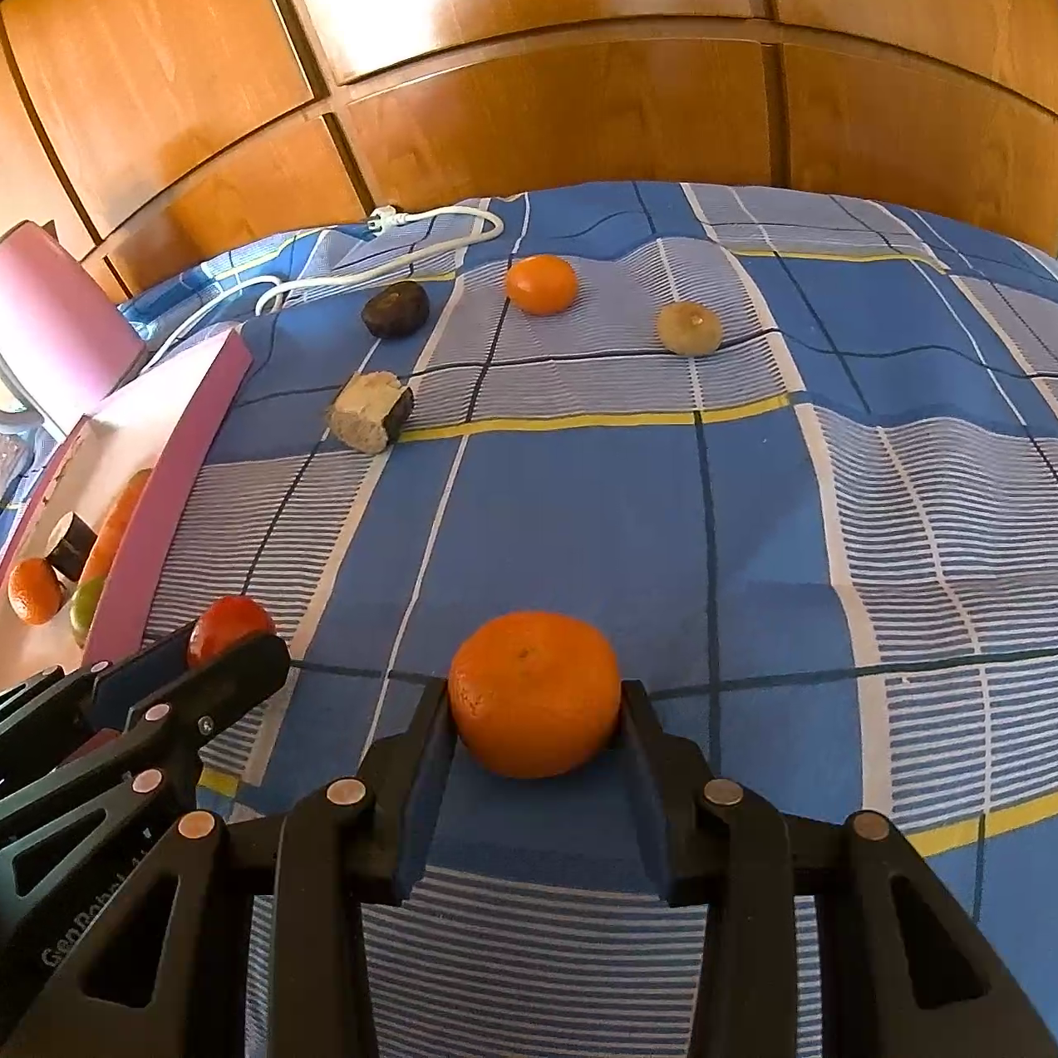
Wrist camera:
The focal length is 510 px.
The real width of the orange mandarin is roughly 4 centimeters.
The estimated distance from the orange mandarin near [535, 691] to the tomato near [227, 628] is 9 centimeters.
